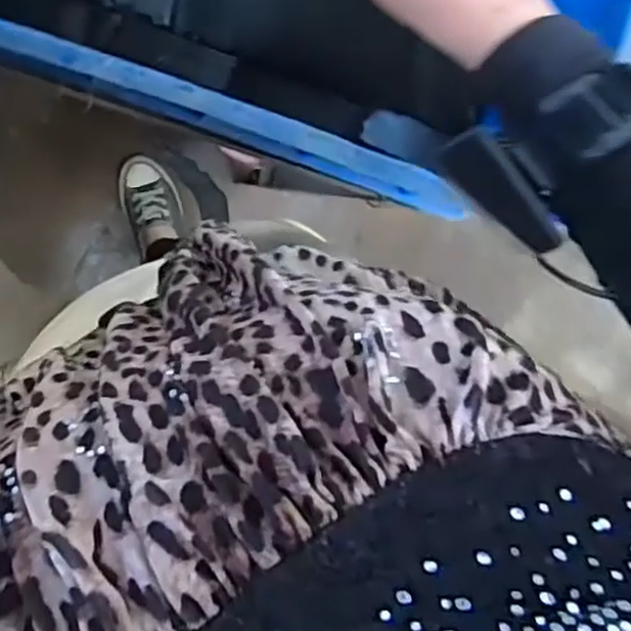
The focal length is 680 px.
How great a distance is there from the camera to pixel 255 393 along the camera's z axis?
20.1cm

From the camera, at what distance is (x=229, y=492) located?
0.19m

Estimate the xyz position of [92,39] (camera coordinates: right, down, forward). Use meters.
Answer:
(-0.185, -0.229, 0.516)

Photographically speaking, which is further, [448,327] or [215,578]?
[448,327]

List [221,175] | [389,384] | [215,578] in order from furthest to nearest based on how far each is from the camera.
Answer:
[221,175]
[389,384]
[215,578]

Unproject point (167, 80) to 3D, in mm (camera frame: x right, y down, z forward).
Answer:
(-96, -152, 414)

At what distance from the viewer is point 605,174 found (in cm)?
34.3

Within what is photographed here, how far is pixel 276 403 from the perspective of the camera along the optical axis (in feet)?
0.66

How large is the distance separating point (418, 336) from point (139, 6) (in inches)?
16.87

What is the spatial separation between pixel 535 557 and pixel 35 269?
1161 millimetres

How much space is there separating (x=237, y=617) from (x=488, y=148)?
0.25 metres

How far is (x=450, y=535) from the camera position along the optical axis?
193mm

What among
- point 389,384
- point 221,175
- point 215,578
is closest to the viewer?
point 215,578

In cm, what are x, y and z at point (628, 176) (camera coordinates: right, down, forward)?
(13.9, -6.8, 34.0)

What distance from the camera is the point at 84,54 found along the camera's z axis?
393mm

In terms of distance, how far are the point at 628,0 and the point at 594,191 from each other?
0.24 metres

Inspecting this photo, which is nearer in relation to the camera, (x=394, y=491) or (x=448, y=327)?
(x=394, y=491)

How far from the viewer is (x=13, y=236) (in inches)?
45.99

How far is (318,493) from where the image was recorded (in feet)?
0.62

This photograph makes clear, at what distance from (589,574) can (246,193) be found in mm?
1077

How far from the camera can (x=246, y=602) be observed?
185 mm

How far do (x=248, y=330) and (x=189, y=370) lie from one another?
26 mm
